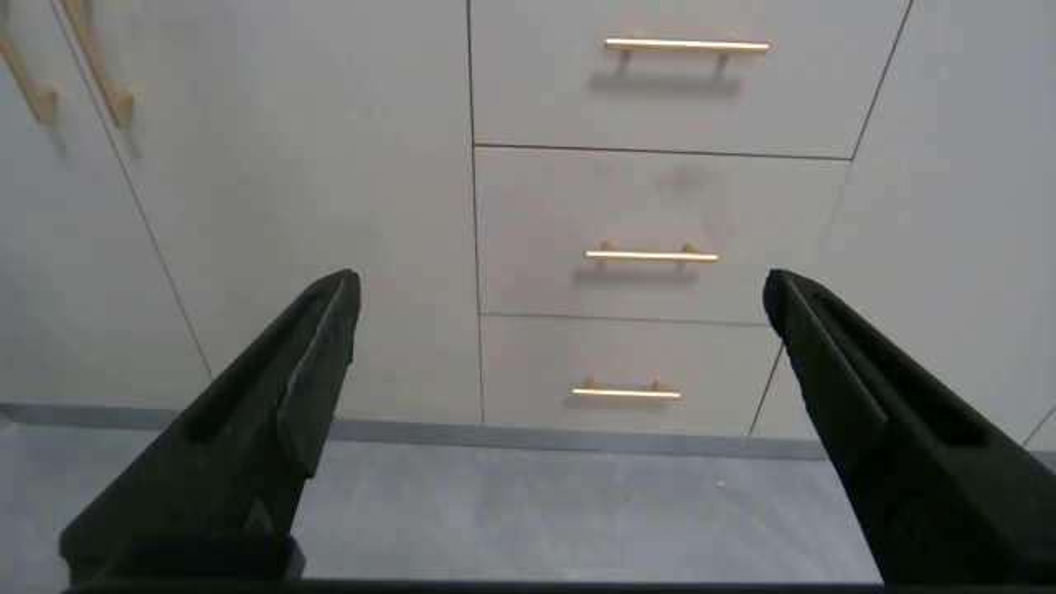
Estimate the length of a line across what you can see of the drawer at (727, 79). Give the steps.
Real size ≈ 39.8 cm
Endpoints: (472, 79), (880, 79)
Apparent size = 880 − 472 = 408 px
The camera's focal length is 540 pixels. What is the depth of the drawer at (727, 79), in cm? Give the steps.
Distance = focal length × real size ÷ apparent size = 540 × 39.8 ÷ 408 = 52.7 cm
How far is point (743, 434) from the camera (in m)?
0.844
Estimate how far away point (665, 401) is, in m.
0.805
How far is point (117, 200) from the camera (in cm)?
62.5
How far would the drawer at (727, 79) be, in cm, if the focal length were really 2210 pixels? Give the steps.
Distance = focal length × real size ÷ apparent size = 2210 × 39.8 ÷ 408 = 215.6 cm
